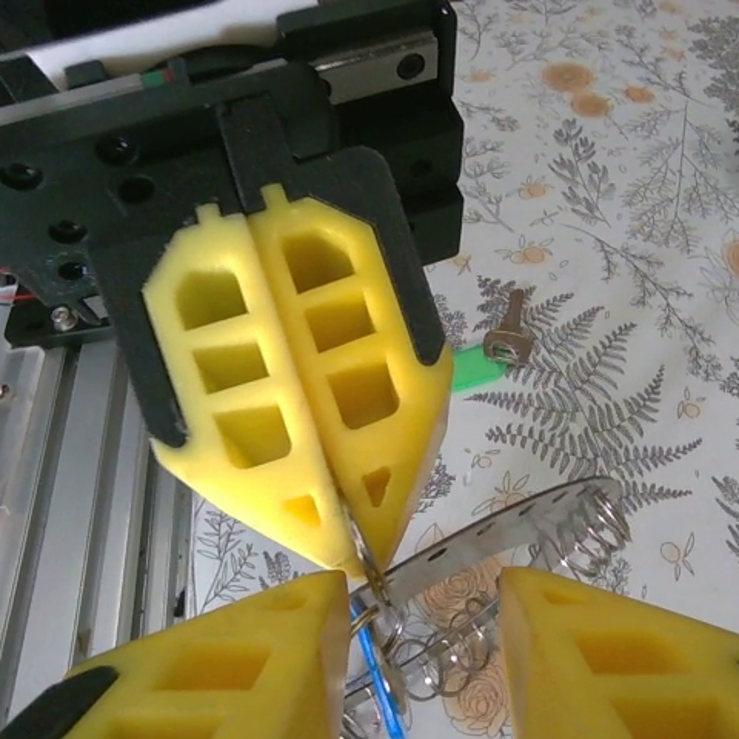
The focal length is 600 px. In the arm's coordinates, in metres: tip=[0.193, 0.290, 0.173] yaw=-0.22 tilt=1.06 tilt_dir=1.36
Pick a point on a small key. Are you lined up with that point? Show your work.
Small key: at (507, 345)
Where the gripper would land if it went straight down: (433, 715)
Error right in the picture: about 0.043 m
Error up in the picture: about 0.168 m
Picture right, in the arm's axes = (cos(yaw), sin(yaw)) = (cos(-0.22), sin(-0.22)) = (0.976, -0.218)
Picture up, in the arm's axes = (-sin(yaw), cos(yaw)) = (0.218, 0.976)
Move = error right * picture right + error up * picture up = 0.043 * (0.976, -0.218) + 0.168 * (0.218, 0.976) = (0.079, 0.155) m
Target = tip + move = (0.193, 0.290) + (0.079, 0.155) = (0.272, 0.445) m
Distance to move = sqrt(0.079^2 + 0.155^2) = 0.174 m
Lined up (within 0.02 m)? 0.174 >= 0.02, so no
